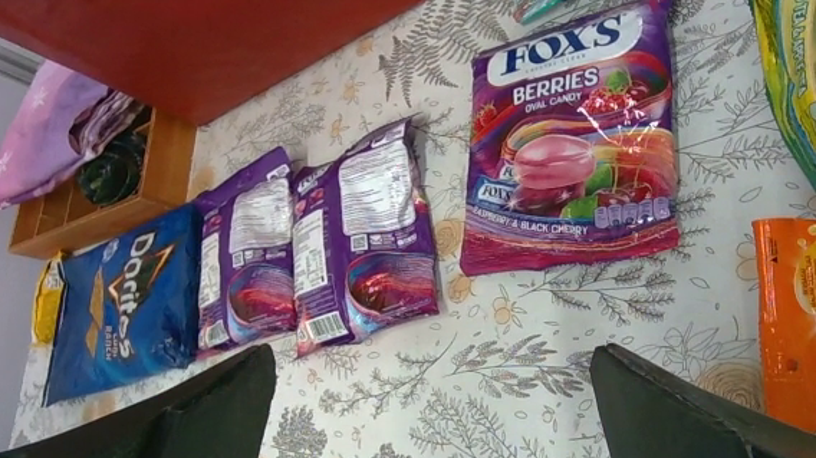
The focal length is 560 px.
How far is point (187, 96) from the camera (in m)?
0.557
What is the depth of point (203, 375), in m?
0.113
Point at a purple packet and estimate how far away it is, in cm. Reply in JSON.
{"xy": [365, 277], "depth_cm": 39.3}
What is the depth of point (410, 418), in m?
0.373
